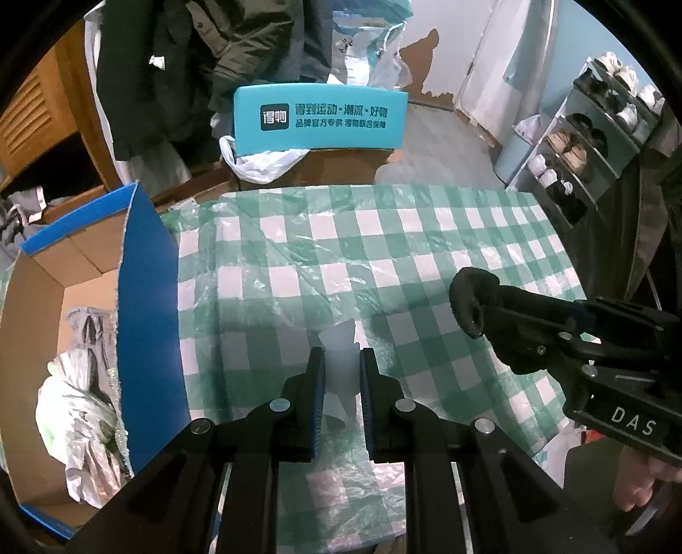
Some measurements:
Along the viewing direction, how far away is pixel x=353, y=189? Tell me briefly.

The camera is 32.3 cm from pixel x=353, y=189.

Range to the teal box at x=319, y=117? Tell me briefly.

Somewhere near 41.2 cm.

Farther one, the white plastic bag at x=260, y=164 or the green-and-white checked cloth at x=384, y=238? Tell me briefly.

The more distant is the white plastic bag.

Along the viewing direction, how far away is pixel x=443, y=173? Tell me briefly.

102.1 cm or so.

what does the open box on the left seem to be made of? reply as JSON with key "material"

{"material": "cardboard"}

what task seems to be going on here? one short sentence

Someone seems to be using a hand-held gripper to pack or unpack items at an open box.

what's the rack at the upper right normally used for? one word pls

Storage

